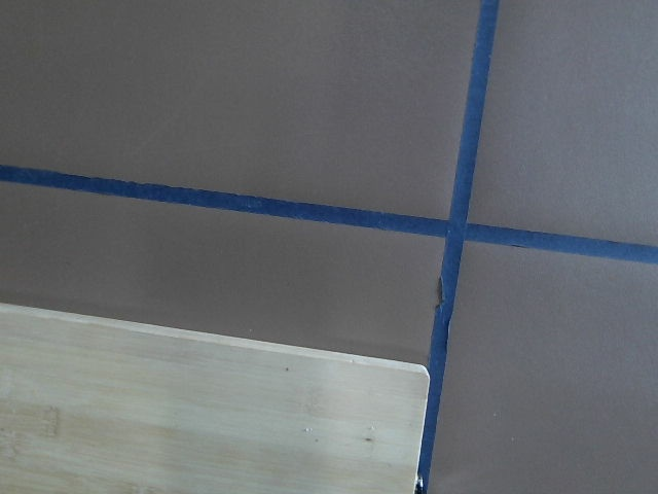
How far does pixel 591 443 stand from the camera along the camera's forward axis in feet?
0.921

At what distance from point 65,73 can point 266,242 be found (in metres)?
0.160

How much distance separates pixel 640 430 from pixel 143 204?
326mm

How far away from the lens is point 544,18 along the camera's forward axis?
0.271 metres

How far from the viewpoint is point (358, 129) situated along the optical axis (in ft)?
0.918

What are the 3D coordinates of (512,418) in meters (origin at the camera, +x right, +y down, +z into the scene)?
(0.108, 0.103, 0.283)

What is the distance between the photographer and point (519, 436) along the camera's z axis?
28.3 cm

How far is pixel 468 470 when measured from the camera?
0.285 metres

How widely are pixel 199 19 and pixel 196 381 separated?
214 millimetres

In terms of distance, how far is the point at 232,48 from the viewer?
0.282 metres

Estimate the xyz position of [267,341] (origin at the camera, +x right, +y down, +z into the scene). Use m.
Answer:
(-0.038, 0.058, 0.289)

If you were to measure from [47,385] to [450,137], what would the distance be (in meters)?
0.280

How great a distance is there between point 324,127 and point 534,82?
12.3 cm

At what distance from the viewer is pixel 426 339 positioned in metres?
0.283

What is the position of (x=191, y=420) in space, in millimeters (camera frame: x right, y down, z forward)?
(-81, 103, 279)

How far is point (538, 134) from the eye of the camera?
0.274 metres

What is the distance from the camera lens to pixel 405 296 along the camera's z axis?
283mm
